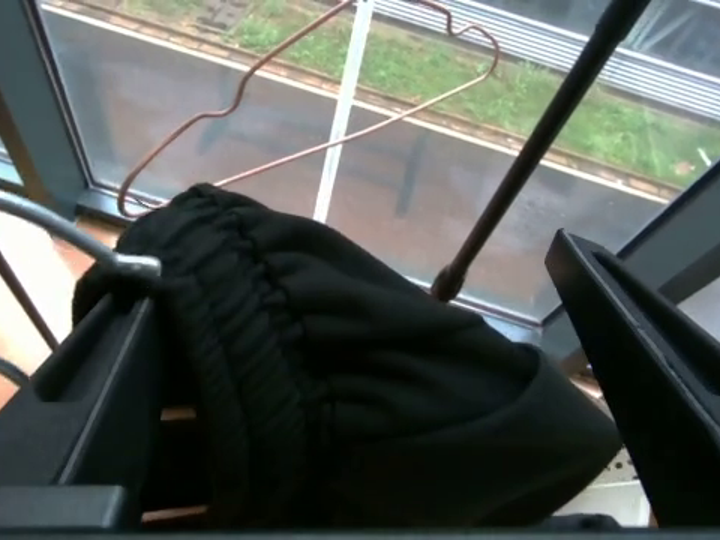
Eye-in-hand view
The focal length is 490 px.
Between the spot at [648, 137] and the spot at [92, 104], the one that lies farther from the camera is the spot at [92, 104].
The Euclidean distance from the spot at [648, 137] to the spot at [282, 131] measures 78 cm.
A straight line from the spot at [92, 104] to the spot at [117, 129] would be 9 cm long.
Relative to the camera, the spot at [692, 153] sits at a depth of 94 cm.
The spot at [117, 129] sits 129 cm from the camera.
